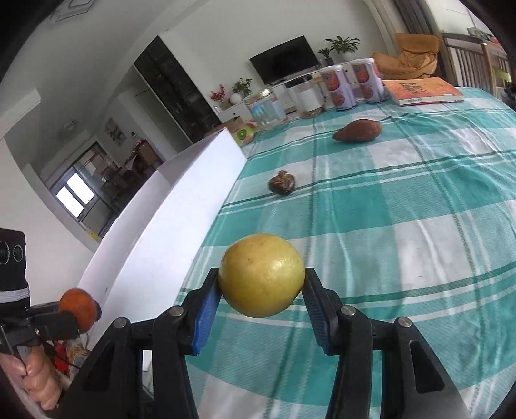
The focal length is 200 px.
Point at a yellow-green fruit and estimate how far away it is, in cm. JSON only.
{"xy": [262, 269], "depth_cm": 8.9}
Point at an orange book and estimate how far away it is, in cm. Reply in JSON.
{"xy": [405, 95], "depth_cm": 29.5}
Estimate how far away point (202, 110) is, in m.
2.840
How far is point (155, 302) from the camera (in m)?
0.246
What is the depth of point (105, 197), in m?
4.046
